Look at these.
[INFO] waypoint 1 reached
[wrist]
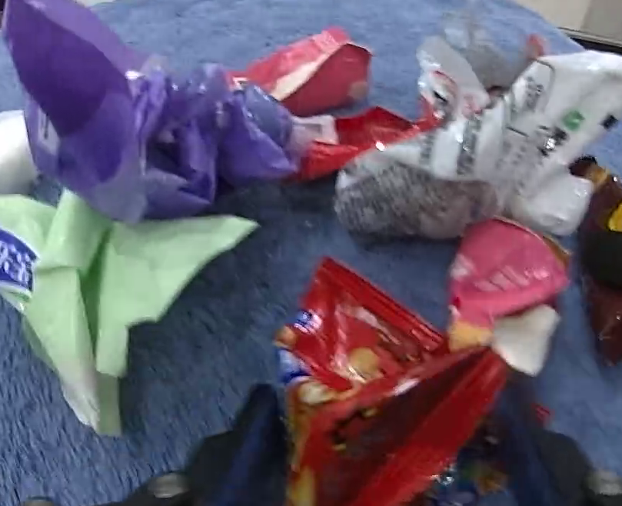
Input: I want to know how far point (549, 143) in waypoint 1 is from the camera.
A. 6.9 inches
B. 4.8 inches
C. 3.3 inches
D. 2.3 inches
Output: B
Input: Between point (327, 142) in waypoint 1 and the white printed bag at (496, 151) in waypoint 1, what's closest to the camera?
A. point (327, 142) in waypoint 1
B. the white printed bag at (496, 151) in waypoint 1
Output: B
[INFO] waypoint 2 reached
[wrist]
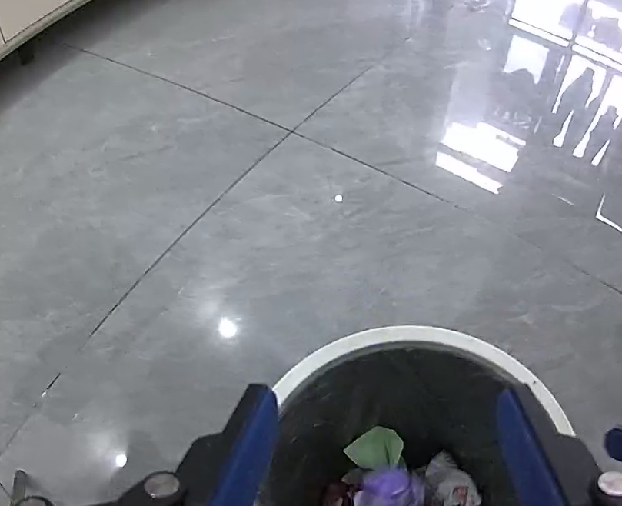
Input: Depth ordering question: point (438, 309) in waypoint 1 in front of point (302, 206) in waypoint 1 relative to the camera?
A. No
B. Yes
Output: B
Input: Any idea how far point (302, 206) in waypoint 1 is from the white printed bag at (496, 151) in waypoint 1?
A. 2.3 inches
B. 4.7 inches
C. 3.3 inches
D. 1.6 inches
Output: C
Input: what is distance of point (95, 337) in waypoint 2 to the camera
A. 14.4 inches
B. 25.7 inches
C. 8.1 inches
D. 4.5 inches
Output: B
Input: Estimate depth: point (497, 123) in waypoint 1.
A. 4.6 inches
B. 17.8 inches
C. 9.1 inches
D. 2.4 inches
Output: A
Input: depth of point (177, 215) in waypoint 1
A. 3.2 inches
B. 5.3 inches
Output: B
